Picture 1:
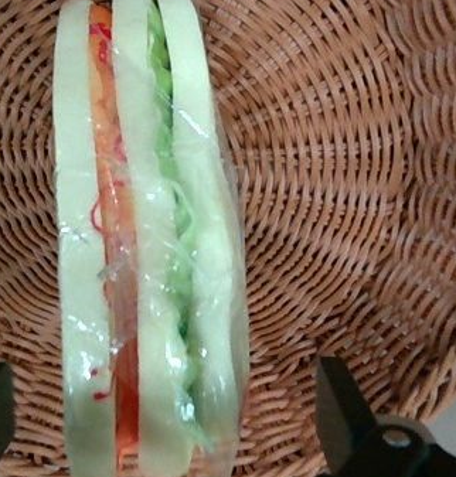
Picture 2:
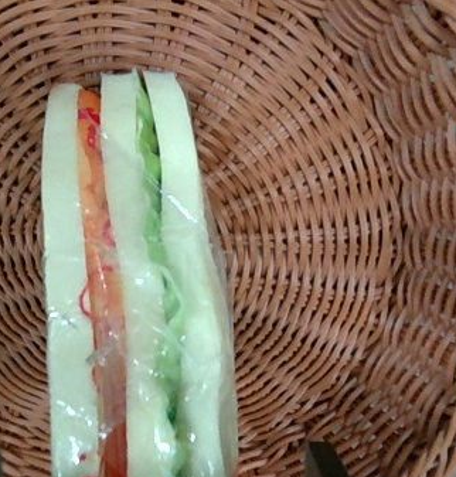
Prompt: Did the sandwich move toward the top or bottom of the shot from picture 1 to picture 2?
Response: Bottom

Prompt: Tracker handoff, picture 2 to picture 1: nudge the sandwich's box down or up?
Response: Up

